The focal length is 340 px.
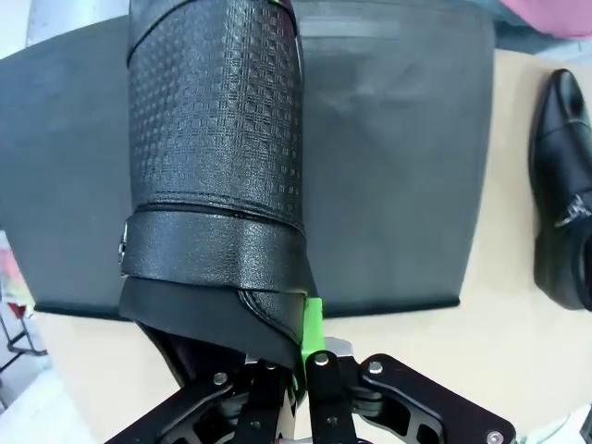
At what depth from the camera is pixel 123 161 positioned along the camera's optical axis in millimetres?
217

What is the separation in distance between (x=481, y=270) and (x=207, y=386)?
0.34 meters

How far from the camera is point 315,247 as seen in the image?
25.3 cm

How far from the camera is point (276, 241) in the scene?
9.8 centimetres

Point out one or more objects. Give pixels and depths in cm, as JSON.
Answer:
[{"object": "stand", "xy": [399, 185], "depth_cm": 23.1}, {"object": "textured shoe", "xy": [217, 157], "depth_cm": 9.4}]

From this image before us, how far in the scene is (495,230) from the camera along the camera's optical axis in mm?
331

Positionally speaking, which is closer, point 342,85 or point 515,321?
point 342,85

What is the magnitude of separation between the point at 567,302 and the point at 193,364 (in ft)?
1.26

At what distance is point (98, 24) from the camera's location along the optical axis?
169mm

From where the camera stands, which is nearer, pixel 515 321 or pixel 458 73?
pixel 458 73

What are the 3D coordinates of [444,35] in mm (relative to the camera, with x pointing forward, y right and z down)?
(181, 97, -126)

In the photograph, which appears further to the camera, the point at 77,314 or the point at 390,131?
the point at 77,314

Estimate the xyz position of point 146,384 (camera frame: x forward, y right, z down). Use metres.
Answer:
(0.373, -0.194, 0.203)

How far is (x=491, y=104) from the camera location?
204 mm

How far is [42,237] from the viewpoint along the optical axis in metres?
0.24

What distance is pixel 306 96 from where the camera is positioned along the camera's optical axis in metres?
0.20

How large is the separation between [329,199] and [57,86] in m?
0.22

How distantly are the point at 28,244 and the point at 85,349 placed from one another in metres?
0.19
